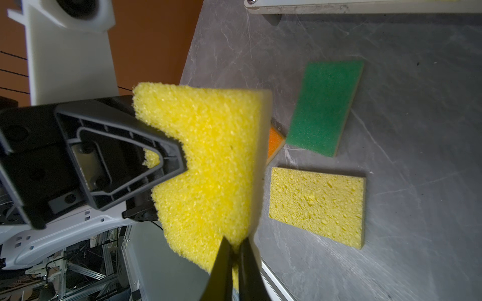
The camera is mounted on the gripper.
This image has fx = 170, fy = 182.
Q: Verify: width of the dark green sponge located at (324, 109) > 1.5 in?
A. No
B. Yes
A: B
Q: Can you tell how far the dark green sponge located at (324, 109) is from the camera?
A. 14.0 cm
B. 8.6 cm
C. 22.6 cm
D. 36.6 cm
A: C
